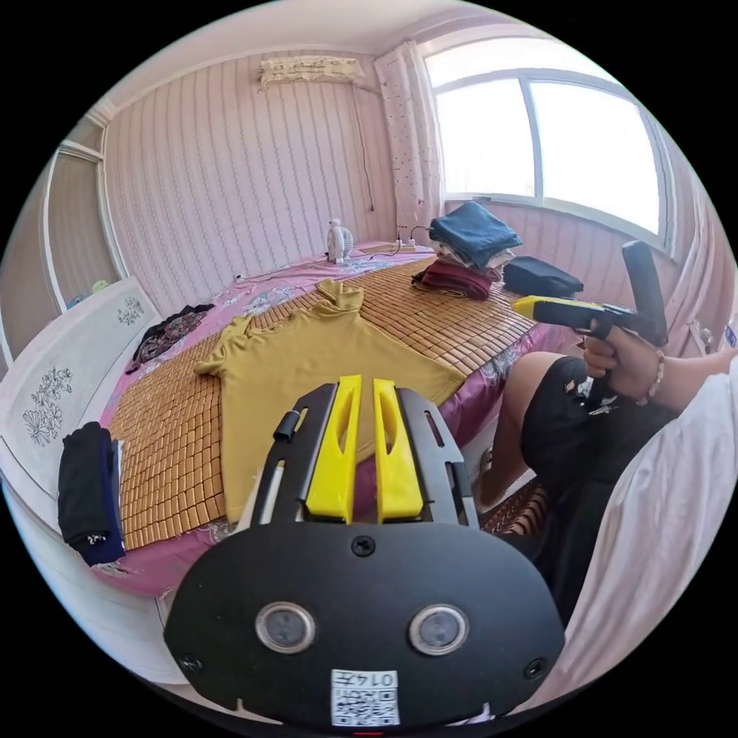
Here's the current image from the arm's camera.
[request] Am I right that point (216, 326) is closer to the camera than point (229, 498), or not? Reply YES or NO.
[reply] NO
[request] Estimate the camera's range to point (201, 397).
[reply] The camera sees point (201, 397) at a depth of 0.514 m.
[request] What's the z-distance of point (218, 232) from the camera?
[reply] By my estimate, point (218, 232) is 1.363 m from the camera.
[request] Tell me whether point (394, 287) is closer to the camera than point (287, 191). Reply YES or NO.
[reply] YES
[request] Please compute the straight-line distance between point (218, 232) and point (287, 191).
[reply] The segment joining point (218, 232) and point (287, 191) has a length of 0.735 m.
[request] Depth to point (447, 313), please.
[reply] Point (447, 313) sits 0.657 m from the camera.
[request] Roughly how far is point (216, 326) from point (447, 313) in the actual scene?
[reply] Point (216, 326) and point (447, 313) are 1.107 m apart.
